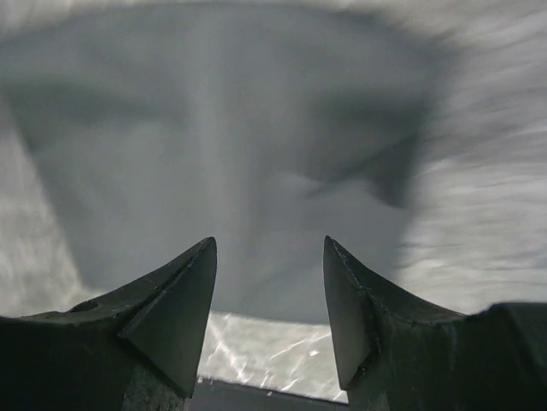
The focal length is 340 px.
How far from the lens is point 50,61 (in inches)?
8.05

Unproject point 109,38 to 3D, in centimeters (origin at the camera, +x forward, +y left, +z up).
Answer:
(18.9, 9.7, 9.3)

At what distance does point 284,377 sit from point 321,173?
22.8cm

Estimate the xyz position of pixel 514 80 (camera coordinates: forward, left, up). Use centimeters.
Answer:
(15.6, -11.0, 5.8)

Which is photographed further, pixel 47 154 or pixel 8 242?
pixel 8 242

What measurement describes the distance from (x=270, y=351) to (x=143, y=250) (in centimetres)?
14.8

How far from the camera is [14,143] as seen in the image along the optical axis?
0.247 m

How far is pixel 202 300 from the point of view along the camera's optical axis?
123mm

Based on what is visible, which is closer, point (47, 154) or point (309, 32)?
point (309, 32)

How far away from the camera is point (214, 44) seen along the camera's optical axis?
178mm

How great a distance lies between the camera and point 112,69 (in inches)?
7.81

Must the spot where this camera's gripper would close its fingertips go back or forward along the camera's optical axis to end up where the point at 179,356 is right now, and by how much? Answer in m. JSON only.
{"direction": "back", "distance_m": 0.054}

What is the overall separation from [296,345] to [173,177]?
0.182m

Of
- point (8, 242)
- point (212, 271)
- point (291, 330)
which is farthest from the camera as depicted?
point (8, 242)

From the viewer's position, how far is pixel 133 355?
0.220ft

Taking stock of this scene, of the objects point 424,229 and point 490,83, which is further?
point 424,229

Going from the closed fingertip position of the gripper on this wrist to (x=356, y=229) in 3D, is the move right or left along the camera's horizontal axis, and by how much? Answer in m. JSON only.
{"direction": "right", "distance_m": 0.055}

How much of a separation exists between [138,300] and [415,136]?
0.158m

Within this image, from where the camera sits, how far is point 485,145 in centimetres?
17.4

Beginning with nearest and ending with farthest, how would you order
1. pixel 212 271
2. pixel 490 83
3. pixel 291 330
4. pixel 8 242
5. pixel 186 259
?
pixel 186 259, pixel 212 271, pixel 490 83, pixel 291 330, pixel 8 242

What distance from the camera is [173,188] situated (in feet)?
0.774

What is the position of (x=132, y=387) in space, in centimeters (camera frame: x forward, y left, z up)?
(6.8, 3.1, -3.8)

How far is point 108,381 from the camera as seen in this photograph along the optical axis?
61mm

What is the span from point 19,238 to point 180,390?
0.986 ft

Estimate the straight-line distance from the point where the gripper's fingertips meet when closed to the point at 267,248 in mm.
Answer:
98

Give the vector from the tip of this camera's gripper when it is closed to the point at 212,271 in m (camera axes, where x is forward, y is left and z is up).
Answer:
(-0.011, 0.023, -0.009)

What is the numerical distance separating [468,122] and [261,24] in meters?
0.116
